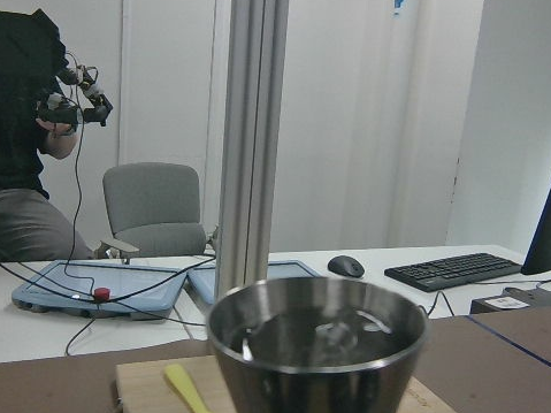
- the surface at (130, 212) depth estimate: 2.076 metres
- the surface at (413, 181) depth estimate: 2.657 metres
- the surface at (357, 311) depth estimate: 0.138 metres
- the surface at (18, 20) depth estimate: 1.054 metres
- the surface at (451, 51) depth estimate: 2.451 metres
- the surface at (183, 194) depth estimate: 2.229 metres
